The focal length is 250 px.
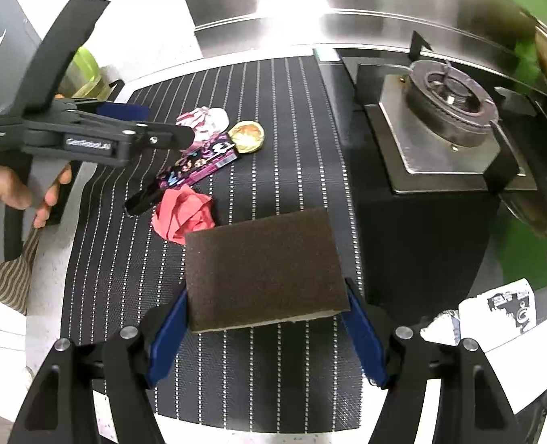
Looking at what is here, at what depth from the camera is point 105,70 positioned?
321 millimetres

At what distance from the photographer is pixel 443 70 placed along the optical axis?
207 mm

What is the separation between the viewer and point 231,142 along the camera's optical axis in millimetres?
201

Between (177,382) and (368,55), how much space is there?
17.68 inches

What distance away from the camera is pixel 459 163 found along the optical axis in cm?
19.0

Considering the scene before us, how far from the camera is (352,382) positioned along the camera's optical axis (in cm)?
14.4

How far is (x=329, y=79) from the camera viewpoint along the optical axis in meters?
0.269

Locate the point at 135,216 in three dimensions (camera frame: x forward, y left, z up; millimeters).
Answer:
(224, 140, 6)

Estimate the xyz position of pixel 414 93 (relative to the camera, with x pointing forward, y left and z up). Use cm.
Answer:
(20.3, -15.0, 13.4)

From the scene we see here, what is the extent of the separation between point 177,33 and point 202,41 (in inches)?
1.82

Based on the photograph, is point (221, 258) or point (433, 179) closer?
point (221, 258)

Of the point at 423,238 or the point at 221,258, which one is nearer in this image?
the point at 221,258

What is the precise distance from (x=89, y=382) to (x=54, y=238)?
0.959 ft

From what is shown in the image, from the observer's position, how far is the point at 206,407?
0.146m

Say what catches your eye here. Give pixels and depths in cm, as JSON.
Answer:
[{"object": "brown sponge block", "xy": [265, 266], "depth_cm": 10.5}, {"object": "black pinstriped mat", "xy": [111, 266], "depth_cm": 20.4}, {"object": "gas stove burner", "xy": [450, 105], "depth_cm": 18.3}]

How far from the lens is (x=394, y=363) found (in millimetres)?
62

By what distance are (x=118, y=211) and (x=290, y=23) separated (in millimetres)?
360

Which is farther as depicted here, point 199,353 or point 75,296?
point 75,296
